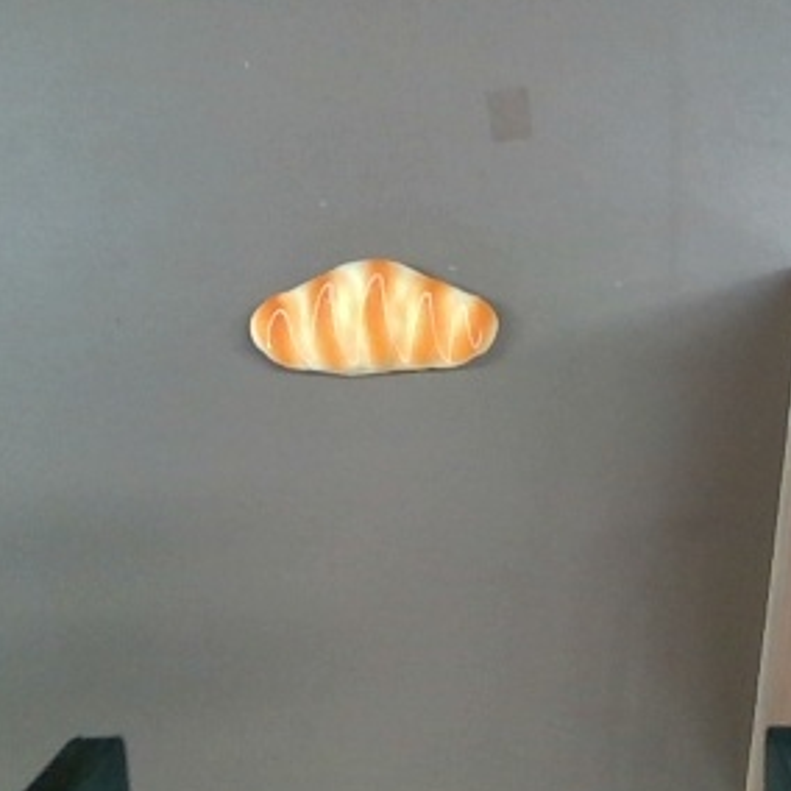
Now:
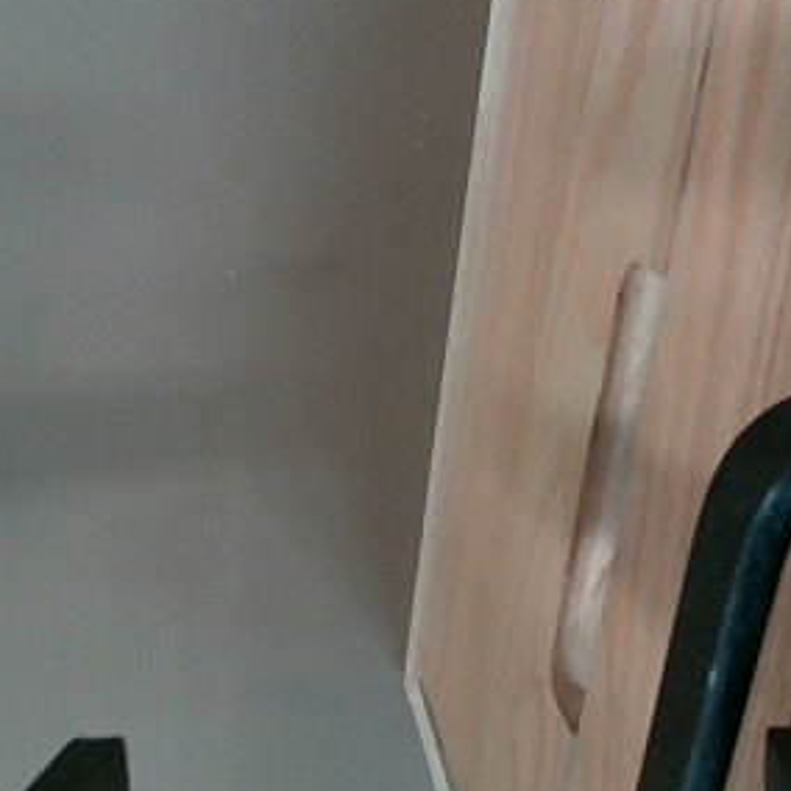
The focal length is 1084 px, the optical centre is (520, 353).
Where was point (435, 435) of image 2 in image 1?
[765, 635]
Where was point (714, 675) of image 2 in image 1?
out of view
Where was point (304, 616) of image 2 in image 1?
[677, 760]
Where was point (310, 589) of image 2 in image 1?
[682, 739]
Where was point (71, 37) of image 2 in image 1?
[566, 391]
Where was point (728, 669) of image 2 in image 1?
out of view
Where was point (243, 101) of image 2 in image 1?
[653, 423]
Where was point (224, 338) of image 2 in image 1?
[636, 562]
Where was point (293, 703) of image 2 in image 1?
out of view
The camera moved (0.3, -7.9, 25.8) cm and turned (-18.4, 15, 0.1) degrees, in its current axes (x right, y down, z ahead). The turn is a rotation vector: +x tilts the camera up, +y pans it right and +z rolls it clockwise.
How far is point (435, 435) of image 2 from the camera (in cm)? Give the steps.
Match in image 1: (765, 635)
Lens distortion: small
Without the rotation = (765, 635) rotated by (18.4, -15, -0.1) degrees = (472, 276)
Disparity in y = 276 − 435 = -159 px
Pixels from centre = 276 − 353 = -77 px
Depth = (focal length × move down − pixels from centre × move ahead) ÷ disparity = (1084 × (-7.9) − (-77) × 25.8) ÷ (-159) = (-8563.6 − (-1986.6)) ÷ (-159) = -6577 ÷ (-159) = 41.4 cm
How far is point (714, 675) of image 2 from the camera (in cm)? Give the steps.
Match in image 1: out of view, so can't triangulate
Depth ≈ 14.3 cm
